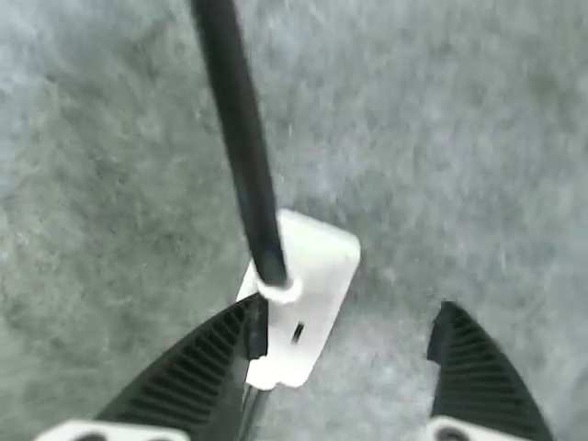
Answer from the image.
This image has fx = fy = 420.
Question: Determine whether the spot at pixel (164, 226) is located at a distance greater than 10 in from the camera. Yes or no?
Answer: No

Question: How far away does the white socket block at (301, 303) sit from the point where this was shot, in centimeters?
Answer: ~14 cm

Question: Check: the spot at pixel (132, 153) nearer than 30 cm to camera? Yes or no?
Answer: Yes

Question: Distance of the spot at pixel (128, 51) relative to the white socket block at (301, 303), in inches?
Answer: ~4 in

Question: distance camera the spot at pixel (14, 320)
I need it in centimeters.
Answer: ~15 cm

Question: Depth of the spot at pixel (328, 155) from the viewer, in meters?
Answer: ~0.13 m

